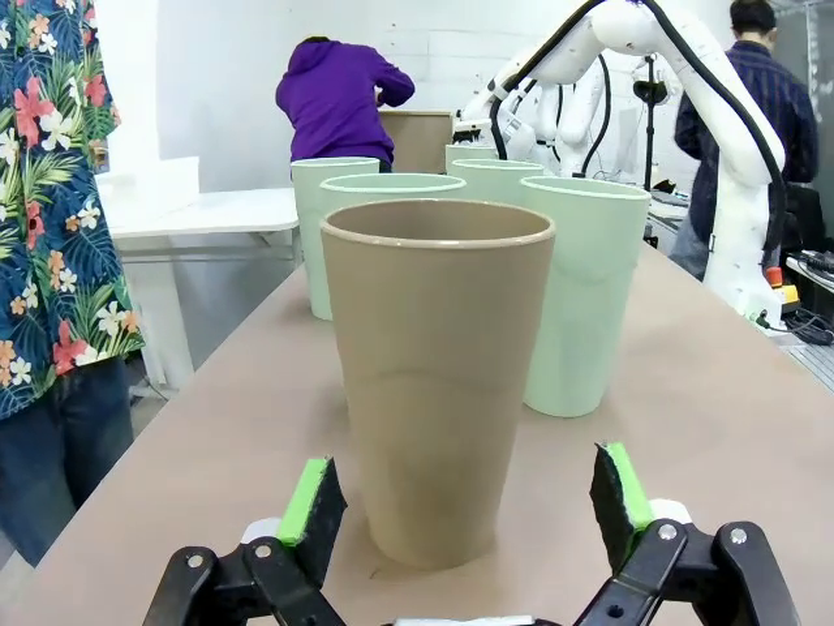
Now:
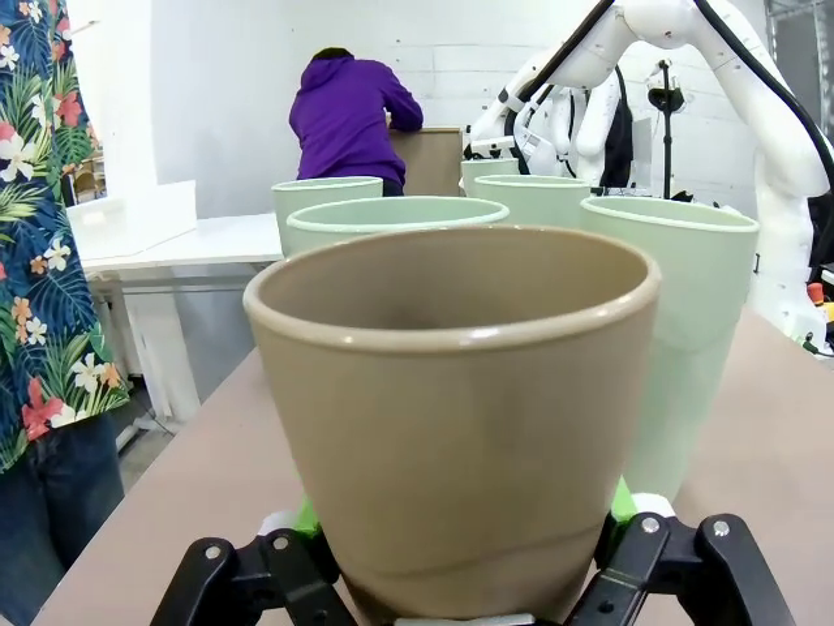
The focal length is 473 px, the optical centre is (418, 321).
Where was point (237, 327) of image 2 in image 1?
[231, 296]
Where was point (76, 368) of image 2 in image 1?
[100, 314]
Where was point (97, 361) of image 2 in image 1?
[119, 309]
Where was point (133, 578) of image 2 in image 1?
[172, 452]
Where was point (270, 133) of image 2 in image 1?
[262, 111]
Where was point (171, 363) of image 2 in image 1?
[166, 331]
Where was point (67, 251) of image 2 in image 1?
[97, 212]
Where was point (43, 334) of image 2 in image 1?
[73, 283]
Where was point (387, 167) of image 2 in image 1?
[377, 147]
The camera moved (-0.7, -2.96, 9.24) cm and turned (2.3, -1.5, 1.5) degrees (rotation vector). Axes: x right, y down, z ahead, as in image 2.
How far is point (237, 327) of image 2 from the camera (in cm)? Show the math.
Same point in image 1: (231, 296)
Lens distortion: too large to triangulate
Estimated depth ≈ 220.4 cm
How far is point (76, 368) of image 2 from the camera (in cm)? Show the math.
Same point in image 1: (100, 314)
Lens distortion: too large to triangulate
Estimated depth ≈ 43.5 cm
